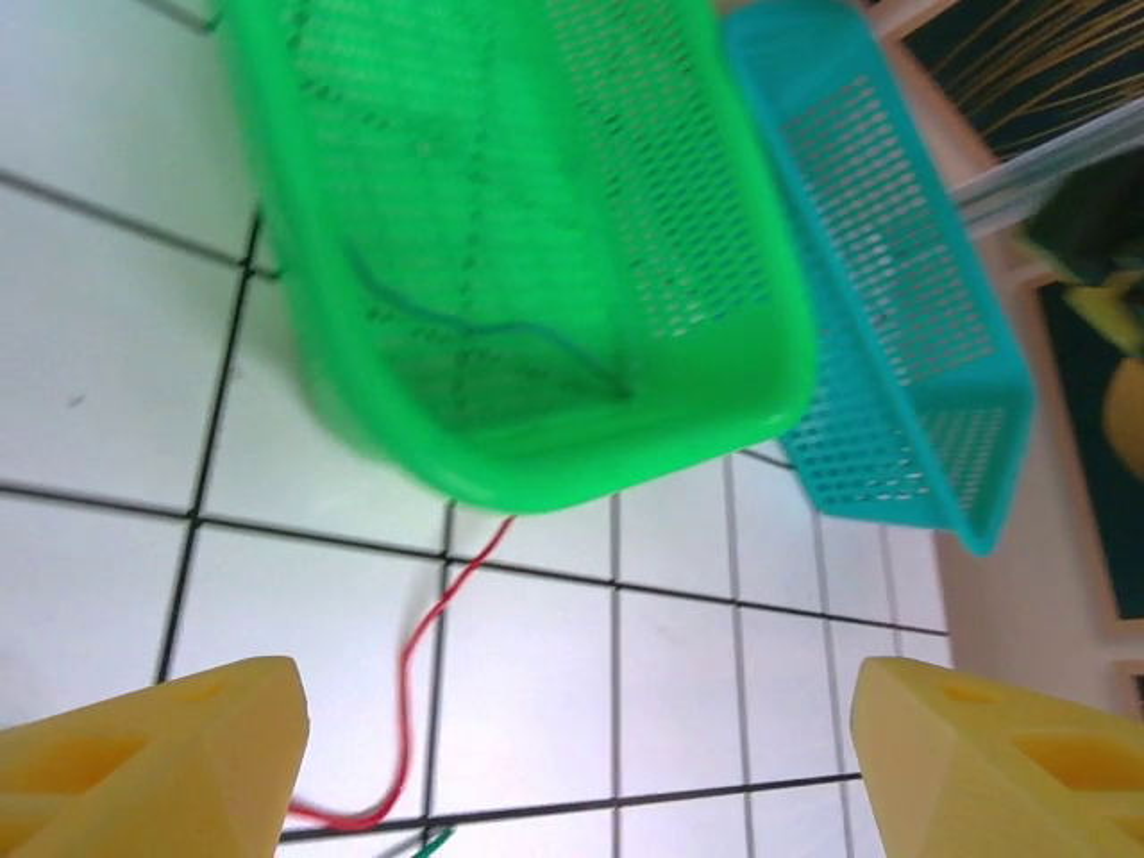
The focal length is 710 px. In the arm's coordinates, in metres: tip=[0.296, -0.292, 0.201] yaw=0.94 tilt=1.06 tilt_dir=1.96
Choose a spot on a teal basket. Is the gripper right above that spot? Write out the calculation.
Teal basket: pixel (912, 437)
Going straight down, the gripper lands at: (170, 701)
Gap right in the image ≈ 0.327 m
Gap up in the image ≈ 0.142 m
Image right, in the arm's axes = (cos(yaw), sin(yaw)) = (cos(0.94), sin(0.94)) = (0.590, 0.808)
Image up, in the arm's axes = (-sin(yaw), cos(yaw)) = (-0.808, 0.590)
Move = gap right × image right + gap up × image up = 0.327 × (0.590, 0.808) + 0.142 × (-0.808, 0.590) = (0.078, 0.348) m
Target = tip + move = (0.296, -0.292) + (0.078, 0.348) = (0.374, 0.056) m
Length of the move = √(0.078² + 0.348²) = 0.357 m
Lined up (within 0.02 m)? 0.357 ≥ 0.02, so no
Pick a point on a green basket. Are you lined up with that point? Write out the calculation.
Green basket: pixel (549, 304)
Going straight down, the gripper lands at: (170, 701)
Gap right in the image ≈ 0.144 m
Gap up in the image ≈ 0.198 m
Image right, in the arm's axes = (cos(yaw), sin(yaw)) = (cos(0.94), sin(0.94)) = (0.590, 0.808)
Image up, in the arm's axes = (-sin(yaw), cos(yaw)) = (-0.808, 0.590)
Move = gap right × image right + gap up × image up = 0.144 × (0.590, 0.808) + 0.198 × (-0.808, 0.590) = (-0.075, 0.233) m
Target = tip + move = (0.296, -0.292) + (-0.075, 0.233) = (0.221, -0.059) m
Length of the move = √((-0.075)² + 0.233²) = 0.245 m
Lined up (within 0.02 m)? 0.245 ≥ 0.02, so no
